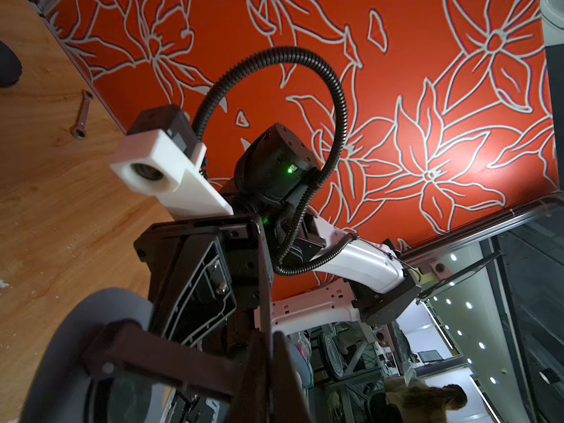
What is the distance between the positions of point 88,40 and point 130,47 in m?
0.104

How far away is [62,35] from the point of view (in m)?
0.561

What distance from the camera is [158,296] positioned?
0.137m

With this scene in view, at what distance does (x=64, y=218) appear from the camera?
0.369 metres

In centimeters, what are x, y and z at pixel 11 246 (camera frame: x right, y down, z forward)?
(-34.7, 4.2, 29.5)

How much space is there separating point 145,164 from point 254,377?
0.121 meters

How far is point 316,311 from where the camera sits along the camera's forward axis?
1.480 ft

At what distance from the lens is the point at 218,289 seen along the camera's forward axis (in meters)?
0.174

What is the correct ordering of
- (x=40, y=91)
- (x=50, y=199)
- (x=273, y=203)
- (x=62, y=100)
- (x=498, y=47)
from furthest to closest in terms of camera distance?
(x=498, y=47)
(x=62, y=100)
(x=40, y=91)
(x=50, y=199)
(x=273, y=203)

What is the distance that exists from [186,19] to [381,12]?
44.2cm

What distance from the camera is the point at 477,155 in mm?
663

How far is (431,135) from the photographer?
25.36 inches

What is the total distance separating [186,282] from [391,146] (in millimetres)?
650

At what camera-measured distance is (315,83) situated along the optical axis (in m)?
0.599

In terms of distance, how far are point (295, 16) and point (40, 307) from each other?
673mm

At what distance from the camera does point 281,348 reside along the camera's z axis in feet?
0.275

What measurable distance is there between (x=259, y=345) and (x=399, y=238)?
780 millimetres

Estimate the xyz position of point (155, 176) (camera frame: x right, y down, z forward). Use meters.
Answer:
(-0.078, -0.020, 0.145)

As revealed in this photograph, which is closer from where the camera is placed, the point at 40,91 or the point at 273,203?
the point at 273,203

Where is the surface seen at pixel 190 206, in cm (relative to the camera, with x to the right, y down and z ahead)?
(-6.8, -0.4, 17.8)

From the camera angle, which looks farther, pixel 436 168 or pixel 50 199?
pixel 436 168

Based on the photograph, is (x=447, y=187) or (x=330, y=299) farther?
(x=447, y=187)

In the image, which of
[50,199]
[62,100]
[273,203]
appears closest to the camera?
[273,203]
